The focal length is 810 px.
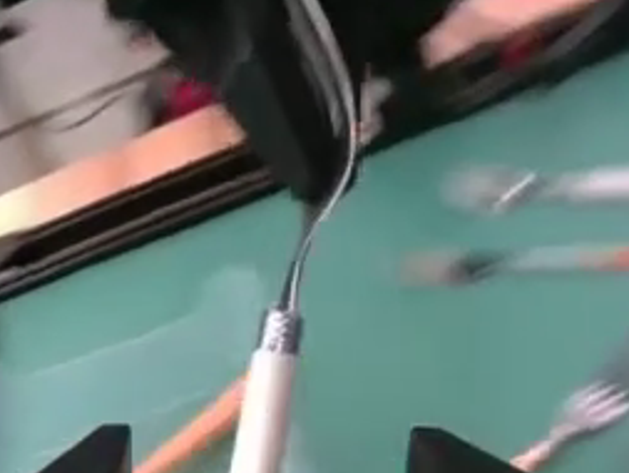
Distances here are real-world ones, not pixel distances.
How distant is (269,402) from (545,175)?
0.406 metres

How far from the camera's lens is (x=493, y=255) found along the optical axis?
0.493 metres

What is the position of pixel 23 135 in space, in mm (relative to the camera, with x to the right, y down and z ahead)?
(-1017, -354, 2744)

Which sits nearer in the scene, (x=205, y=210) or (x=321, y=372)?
(x=321, y=372)

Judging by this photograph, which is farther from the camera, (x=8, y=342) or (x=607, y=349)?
(x=8, y=342)

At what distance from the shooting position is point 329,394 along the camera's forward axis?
0.448 metres

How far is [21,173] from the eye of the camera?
2588mm

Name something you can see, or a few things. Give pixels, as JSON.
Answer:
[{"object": "white-handled fork", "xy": [244, 461]}]

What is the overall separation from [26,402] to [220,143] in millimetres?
275

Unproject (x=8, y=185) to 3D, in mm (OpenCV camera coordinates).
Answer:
(-1002, -170, 2553)

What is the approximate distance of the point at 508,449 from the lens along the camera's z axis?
394 millimetres

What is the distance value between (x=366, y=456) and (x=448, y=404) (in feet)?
0.166

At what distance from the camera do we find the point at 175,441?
17.16 inches

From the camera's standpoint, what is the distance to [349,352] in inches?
18.41

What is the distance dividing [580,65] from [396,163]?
14.2cm

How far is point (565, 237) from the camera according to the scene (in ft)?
1.608

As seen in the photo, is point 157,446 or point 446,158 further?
point 446,158

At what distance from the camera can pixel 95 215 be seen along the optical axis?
2.079 ft
